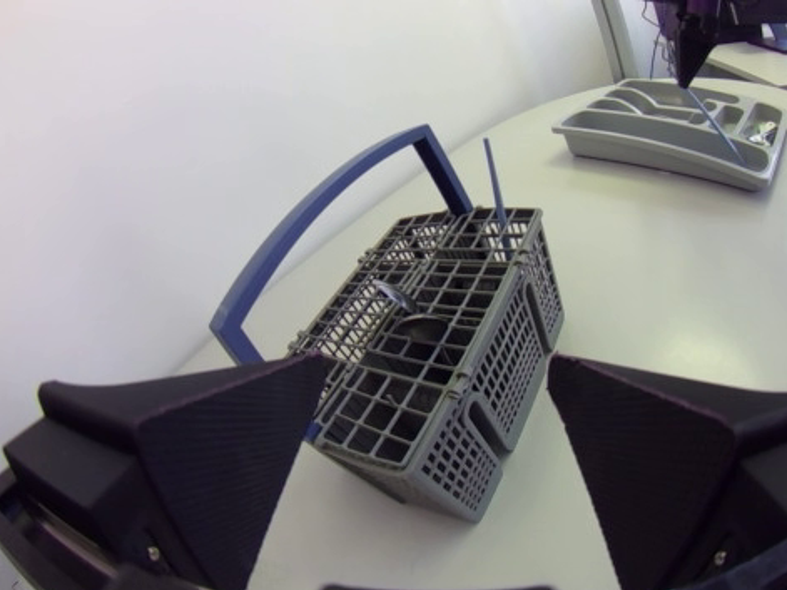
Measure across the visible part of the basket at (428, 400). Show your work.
Real size ≈ 17.7 cm
Opposite edges: (349, 278), (533, 398)
Size in the image = √((533 − 349)² + (398 − 278)²) = 220 px
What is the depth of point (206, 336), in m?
0.62
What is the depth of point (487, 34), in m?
0.81
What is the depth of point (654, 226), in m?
0.38
